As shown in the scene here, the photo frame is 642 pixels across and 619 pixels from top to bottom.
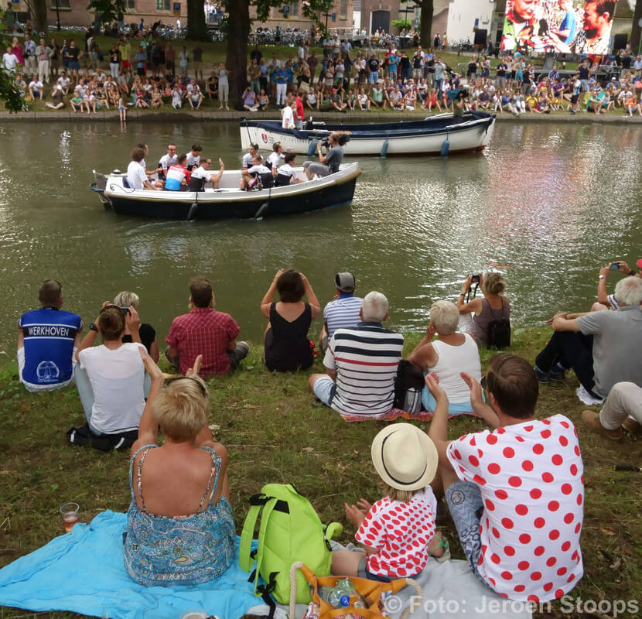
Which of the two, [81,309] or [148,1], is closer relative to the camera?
[81,309]

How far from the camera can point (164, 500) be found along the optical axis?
295cm

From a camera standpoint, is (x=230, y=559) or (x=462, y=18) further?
(x=462, y=18)

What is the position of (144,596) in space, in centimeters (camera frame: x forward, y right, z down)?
(301, -83, 135)

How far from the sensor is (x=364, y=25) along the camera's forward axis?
60969 mm

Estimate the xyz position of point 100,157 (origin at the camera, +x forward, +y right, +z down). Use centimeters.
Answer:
(1731, -595, -411)

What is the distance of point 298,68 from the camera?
28.6 metres

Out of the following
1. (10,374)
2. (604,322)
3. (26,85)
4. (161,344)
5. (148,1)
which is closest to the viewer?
(604,322)

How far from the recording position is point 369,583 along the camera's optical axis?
2.95 m

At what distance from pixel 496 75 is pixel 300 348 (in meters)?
30.4

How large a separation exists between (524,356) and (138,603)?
4.63m

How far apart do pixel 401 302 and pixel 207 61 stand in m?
24.3

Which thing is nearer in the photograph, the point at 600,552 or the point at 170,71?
the point at 600,552

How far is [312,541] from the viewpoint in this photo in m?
3.08

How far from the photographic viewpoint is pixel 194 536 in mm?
3012

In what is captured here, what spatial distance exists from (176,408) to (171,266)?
7.64m

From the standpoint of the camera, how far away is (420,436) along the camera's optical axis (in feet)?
10.1

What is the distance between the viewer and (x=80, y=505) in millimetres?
3889

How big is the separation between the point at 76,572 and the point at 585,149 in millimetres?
21809

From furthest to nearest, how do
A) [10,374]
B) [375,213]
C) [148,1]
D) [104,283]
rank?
[148,1], [375,213], [104,283], [10,374]

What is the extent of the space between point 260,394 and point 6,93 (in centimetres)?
361

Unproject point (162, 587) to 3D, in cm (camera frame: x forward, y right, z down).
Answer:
(305, -76, 133)

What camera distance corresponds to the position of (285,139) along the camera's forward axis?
19109 millimetres
